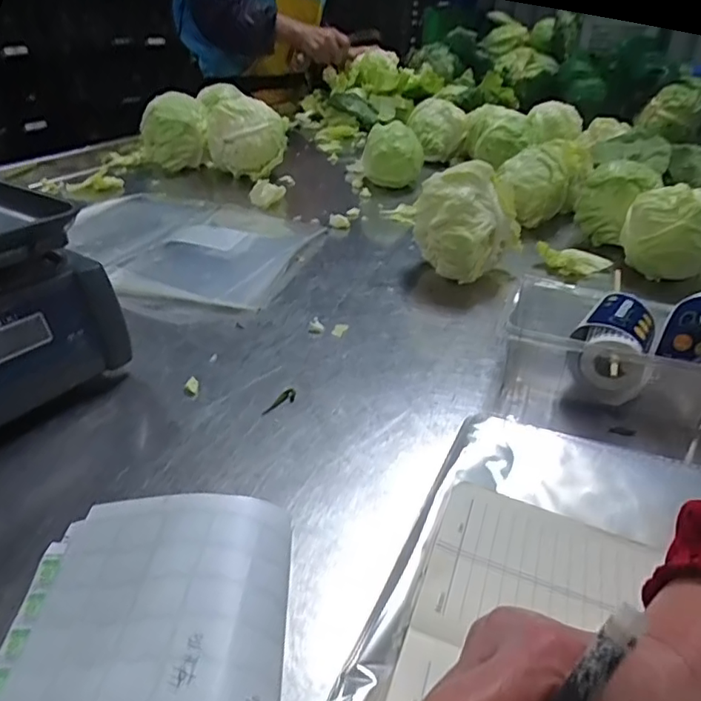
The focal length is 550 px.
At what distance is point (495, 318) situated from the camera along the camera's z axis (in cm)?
57.3

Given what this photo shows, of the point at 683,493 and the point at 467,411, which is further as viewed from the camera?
the point at 467,411

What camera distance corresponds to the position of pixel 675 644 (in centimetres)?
21.8

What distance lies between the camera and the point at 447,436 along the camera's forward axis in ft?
1.338

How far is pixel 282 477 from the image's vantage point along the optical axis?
37.8 centimetres

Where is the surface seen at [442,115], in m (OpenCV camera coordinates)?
(0.169, -0.433, 1.016)

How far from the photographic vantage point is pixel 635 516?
0.333m

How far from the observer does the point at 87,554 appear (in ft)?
1.002

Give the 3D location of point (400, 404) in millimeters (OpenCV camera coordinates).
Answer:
(41, 44, 450)

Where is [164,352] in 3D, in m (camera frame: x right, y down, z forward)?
(-0.169, 0.002, 0.501)

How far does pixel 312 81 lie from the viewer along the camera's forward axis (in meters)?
1.418

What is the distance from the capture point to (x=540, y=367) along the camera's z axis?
45.5 centimetres

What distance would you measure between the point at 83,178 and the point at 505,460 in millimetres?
781

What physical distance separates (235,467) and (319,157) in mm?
866

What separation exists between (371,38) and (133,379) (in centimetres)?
118.1

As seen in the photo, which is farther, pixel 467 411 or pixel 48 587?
pixel 467 411

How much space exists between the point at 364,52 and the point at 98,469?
1237 mm

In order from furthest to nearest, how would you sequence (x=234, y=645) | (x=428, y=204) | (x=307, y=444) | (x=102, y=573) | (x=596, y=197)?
(x=596, y=197) → (x=428, y=204) → (x=307, y=444) → (x=102, y=573) → (x=234, y=645)

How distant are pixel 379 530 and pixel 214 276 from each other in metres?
0.366

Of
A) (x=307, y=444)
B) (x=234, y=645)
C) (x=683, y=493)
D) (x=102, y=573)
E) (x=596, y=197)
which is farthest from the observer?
(x=596, y=197)

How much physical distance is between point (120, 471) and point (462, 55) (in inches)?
53.25

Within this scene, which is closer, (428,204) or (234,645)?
(234,645)

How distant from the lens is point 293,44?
48.97 inches
